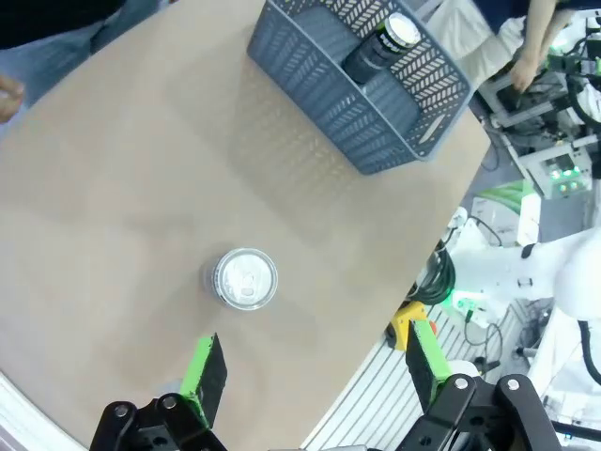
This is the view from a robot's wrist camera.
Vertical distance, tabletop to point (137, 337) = 0.0 centimetres
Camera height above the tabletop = 38.7 centimetres
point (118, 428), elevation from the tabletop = 28.8 centimetres
